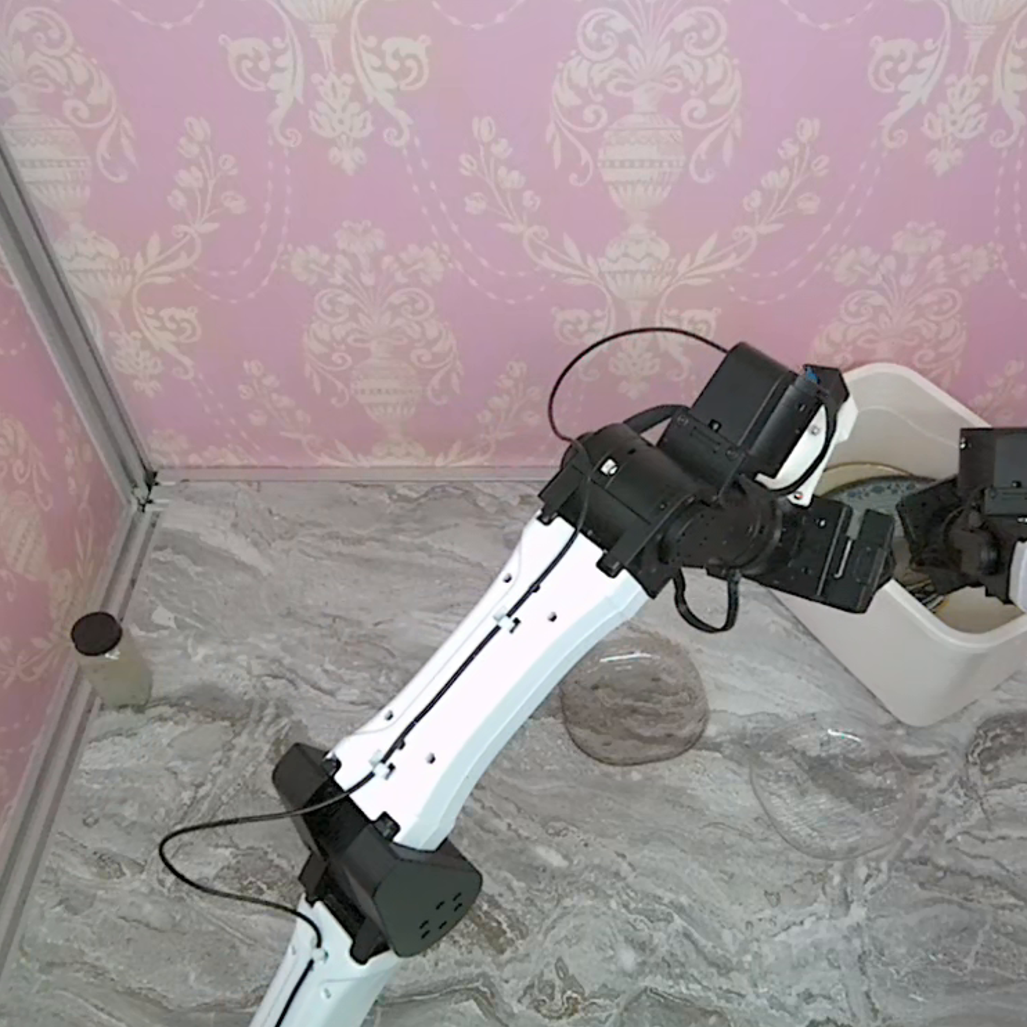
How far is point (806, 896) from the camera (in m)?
0.908
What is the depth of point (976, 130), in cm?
94.1
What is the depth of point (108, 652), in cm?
96.7
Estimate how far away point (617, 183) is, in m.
0.984
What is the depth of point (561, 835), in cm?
94.8
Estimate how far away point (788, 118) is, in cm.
94.0
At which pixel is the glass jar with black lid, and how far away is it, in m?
(122, 676), 0.980 m
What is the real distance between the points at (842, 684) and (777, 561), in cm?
43.8
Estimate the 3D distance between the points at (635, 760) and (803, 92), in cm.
63.2
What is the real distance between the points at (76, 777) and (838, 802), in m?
0.734
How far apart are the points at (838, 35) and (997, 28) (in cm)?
13.5
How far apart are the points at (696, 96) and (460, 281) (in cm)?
29.9
